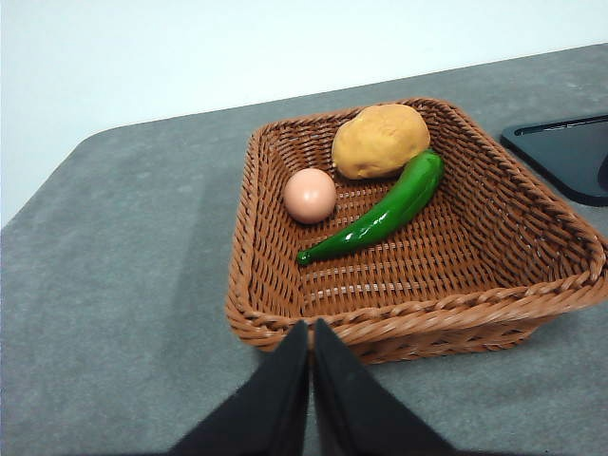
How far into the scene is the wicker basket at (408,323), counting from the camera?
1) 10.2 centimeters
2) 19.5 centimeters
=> 2) 19.5 centimeters
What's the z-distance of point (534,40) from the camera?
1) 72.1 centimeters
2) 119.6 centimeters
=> 1) 72.1 centimeters
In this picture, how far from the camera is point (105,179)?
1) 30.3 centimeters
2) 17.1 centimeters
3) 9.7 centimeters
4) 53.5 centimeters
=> 4) 53.5 centimeters
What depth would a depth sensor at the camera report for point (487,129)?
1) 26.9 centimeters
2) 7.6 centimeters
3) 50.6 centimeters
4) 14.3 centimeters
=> 3) 50.6 centimeters
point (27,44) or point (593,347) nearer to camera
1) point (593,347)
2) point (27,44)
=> 1) point (593,347)
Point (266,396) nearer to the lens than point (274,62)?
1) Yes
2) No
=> 1) Yes
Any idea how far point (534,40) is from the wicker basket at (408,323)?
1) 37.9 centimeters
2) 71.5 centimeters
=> 2) 71.5 centimeters
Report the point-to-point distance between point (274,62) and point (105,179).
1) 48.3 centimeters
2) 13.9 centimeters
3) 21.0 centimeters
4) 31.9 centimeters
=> 4) 31.9 centimeters
